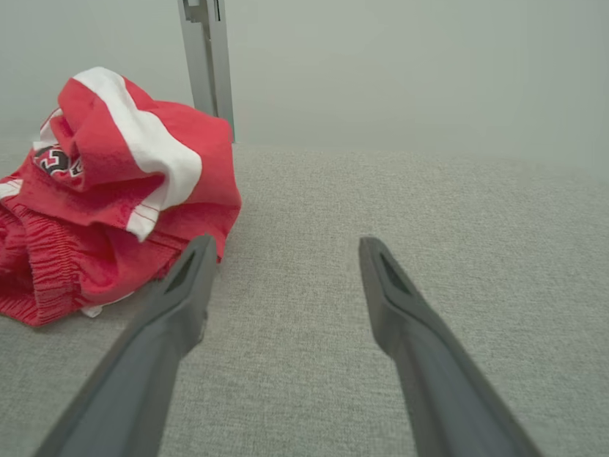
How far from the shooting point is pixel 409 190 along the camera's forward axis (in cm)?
34.4

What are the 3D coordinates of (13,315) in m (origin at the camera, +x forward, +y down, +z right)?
(0.199, 0.052, -0.171)

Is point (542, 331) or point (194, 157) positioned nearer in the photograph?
point (194, 157)

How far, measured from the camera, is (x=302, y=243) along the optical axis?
269mm

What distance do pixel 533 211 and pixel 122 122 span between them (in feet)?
1.084

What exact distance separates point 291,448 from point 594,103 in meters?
0.815

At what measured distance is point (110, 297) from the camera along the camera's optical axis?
0.628ft

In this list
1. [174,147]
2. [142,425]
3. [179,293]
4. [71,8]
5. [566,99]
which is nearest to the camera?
[142,425]

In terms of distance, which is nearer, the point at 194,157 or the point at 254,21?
the point at 194,157

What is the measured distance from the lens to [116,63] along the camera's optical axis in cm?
64.6

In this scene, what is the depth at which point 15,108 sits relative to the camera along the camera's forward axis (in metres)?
0.701

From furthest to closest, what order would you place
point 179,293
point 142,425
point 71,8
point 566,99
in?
point 566,99 → point 71,8 → point 179,293 → point 142,425

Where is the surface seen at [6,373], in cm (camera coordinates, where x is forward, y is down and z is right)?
(18.0, 7.8, -15.9)

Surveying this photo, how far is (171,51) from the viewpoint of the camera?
0.638 meters

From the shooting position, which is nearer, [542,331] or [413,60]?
[542,331]

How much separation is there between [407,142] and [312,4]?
1.021ft

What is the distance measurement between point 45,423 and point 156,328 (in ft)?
0.489

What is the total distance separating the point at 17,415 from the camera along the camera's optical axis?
16.5cm

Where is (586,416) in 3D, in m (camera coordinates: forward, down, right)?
(0.184, 0.091, 0.137)

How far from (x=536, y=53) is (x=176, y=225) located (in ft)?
2.317

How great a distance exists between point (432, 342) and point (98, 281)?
176 millimetres

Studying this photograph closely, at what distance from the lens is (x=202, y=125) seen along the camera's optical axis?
21.2 cm

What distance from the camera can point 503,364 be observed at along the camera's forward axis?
203mm
